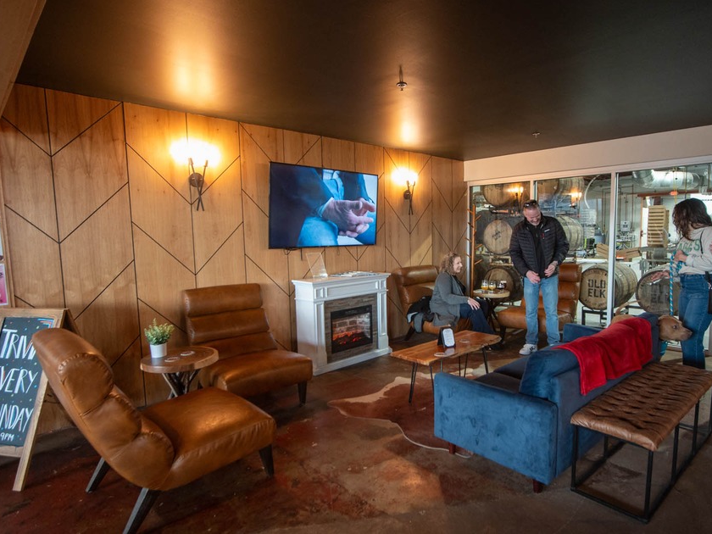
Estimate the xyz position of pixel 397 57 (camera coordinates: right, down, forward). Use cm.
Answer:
(27, -128, 265)

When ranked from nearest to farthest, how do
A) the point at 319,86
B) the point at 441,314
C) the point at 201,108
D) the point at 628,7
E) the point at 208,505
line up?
1. the point at 628,7
2. the point at 208,505
3. the point at 319,86
4. the point at 201,108
5. the point at 441,314

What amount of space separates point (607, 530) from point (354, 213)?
155 inches

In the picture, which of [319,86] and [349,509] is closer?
[349,509]

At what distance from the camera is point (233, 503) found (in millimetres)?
2401

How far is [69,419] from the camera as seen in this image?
3.47m

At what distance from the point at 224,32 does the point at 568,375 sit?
2541 millimetres

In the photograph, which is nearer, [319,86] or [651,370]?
[651,370]

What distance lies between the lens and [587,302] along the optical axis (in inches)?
216

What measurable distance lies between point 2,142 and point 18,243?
28.0 inches

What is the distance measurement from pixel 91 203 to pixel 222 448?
2.38 m

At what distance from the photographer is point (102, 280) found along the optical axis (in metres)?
3.69

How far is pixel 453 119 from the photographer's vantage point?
4.16 metres

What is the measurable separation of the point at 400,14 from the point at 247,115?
2.29m

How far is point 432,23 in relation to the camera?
2.22 m

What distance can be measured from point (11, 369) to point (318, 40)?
2.82 meters

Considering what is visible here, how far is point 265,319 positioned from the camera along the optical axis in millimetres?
4182

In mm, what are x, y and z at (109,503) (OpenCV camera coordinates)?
(-1324, 1286, 2469)

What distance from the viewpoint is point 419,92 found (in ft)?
11.0

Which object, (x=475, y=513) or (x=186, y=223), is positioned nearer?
(x=475, y=513)

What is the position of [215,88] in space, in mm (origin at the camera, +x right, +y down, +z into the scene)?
(-1021, -1316, 3300)

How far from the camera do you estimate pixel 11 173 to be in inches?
130

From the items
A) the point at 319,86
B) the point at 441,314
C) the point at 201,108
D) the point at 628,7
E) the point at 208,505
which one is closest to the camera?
the point at 628,7
